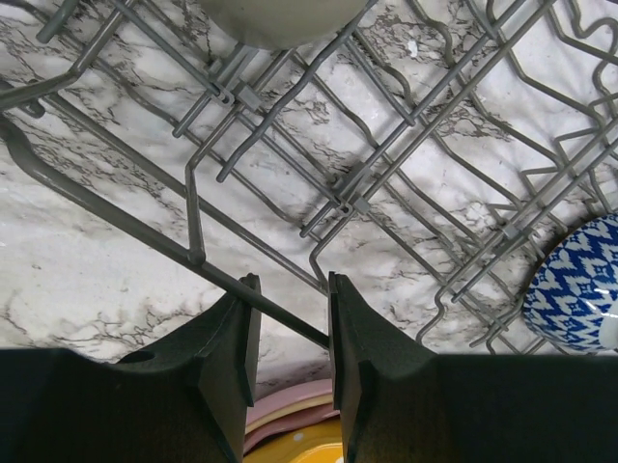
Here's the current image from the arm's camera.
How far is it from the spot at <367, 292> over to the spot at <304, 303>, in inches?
About 1.7 in
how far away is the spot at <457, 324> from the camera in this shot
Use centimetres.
About 30.0 cm
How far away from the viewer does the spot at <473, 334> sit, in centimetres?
About 31.2 cm
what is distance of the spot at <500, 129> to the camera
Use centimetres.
About 22.9 cm
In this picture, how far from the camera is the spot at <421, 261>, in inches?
About 10.1 in
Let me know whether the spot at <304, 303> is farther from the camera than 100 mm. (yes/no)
Yes
